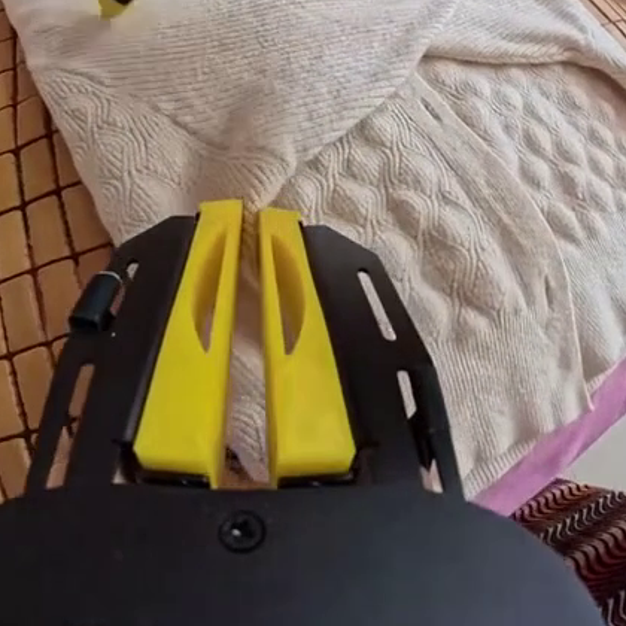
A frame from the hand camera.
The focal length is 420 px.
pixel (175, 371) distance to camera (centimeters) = 7.7
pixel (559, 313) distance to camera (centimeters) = 22.8
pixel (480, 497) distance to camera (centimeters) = 22.6
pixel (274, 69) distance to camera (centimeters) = 22.5
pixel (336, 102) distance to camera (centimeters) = 22.6
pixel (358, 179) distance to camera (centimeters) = 22.3
